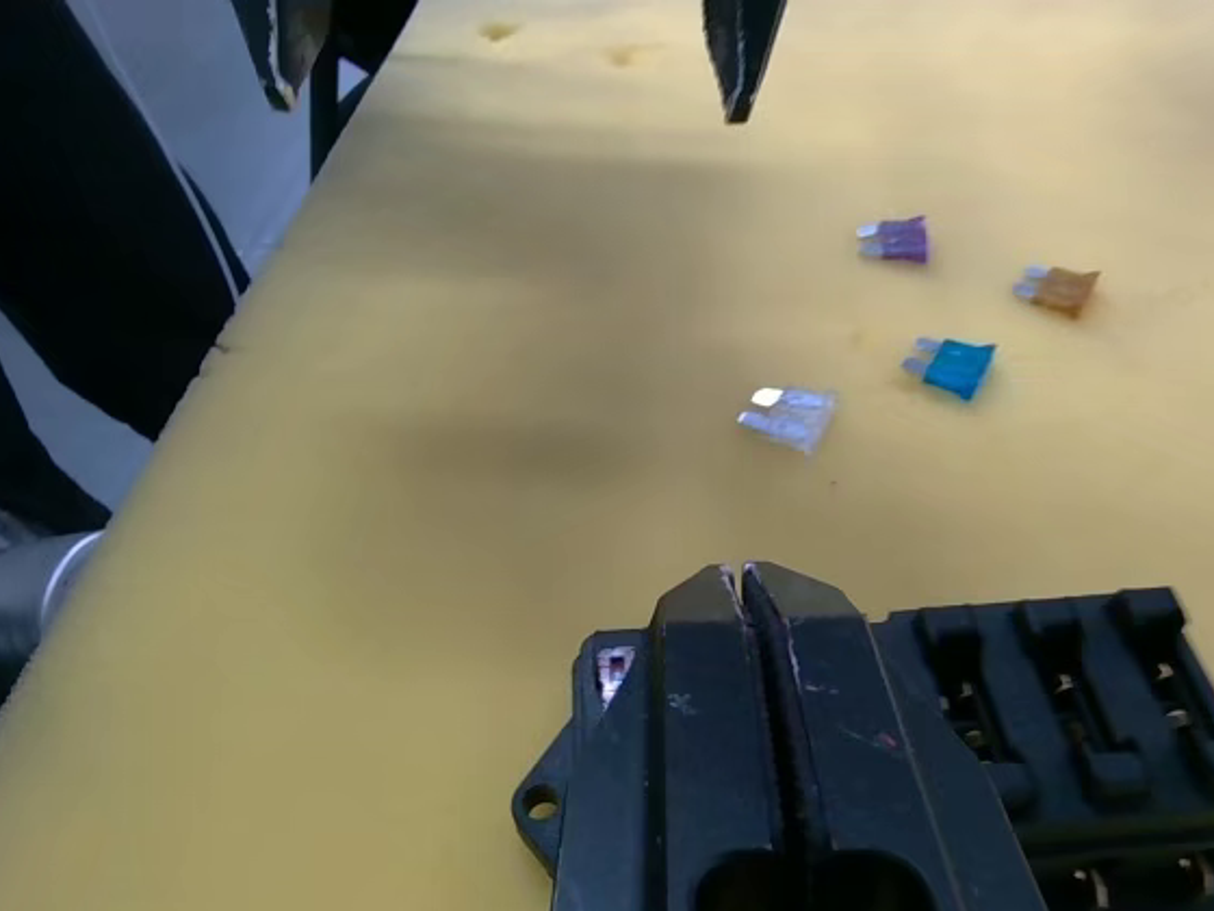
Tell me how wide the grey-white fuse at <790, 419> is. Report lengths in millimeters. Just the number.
19
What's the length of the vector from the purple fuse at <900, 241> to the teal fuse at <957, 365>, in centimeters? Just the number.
6
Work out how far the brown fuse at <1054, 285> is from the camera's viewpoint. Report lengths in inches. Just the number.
9
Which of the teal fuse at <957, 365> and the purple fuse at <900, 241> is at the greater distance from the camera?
purple fuse
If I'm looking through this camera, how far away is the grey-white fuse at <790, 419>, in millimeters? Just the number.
193
